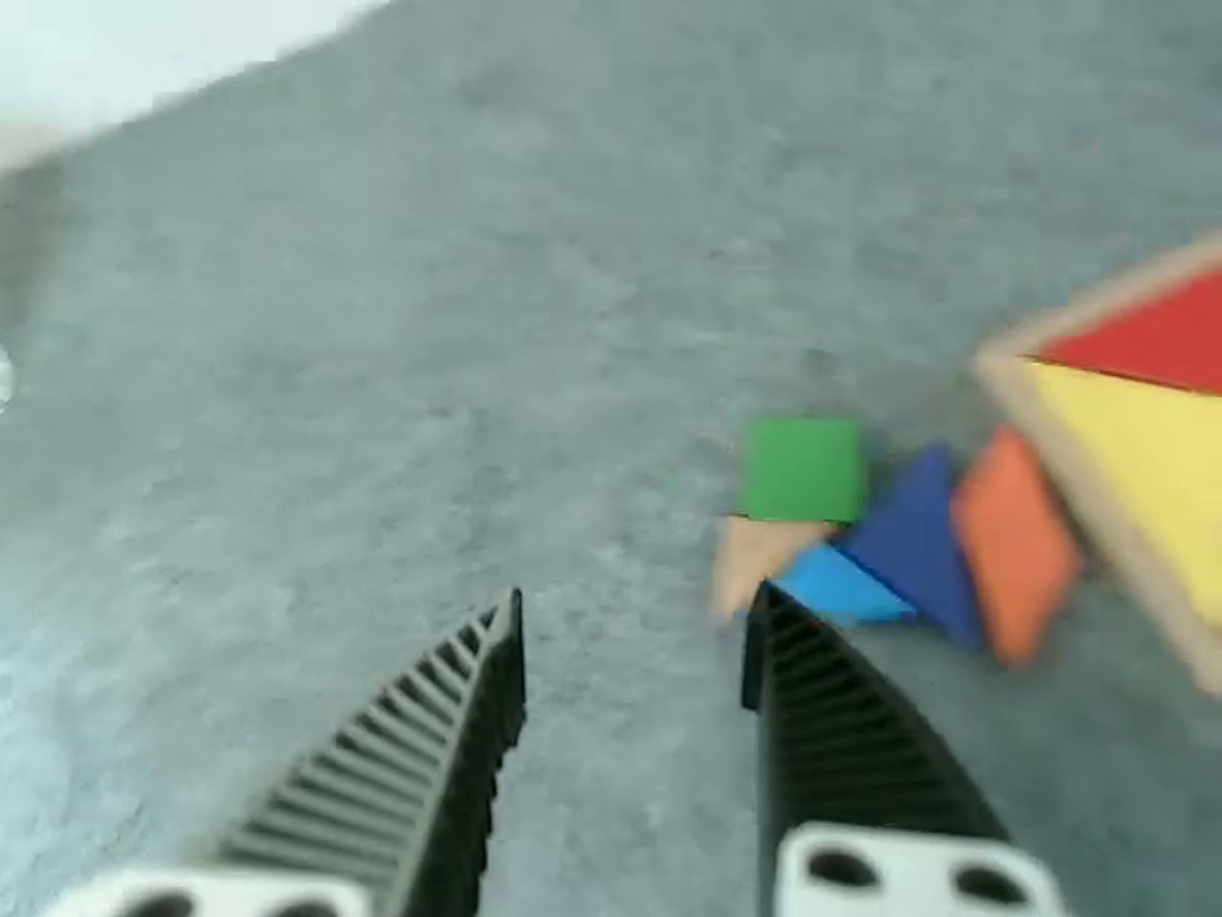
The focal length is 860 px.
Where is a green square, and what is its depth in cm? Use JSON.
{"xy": [804, 476], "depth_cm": 26.1}
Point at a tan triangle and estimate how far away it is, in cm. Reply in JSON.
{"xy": [757, 549], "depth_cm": 25.8}
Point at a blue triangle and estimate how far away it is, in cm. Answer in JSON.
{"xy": [825, 581], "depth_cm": 25.0}
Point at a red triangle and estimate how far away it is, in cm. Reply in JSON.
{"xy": [1165, 342], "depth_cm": 24.5}
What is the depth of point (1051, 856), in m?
0.226
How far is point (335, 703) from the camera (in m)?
0.294
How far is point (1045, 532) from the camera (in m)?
0.241
